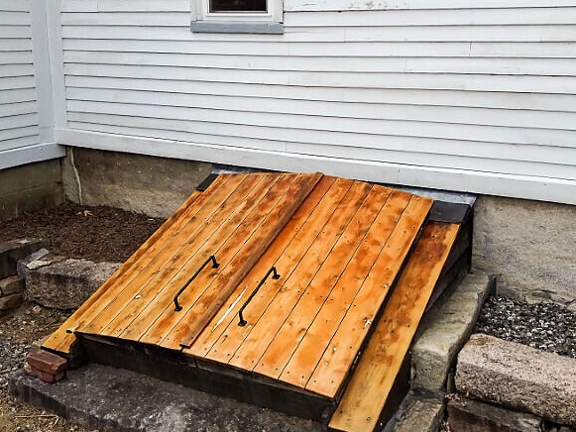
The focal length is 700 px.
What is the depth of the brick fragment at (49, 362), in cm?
337.3
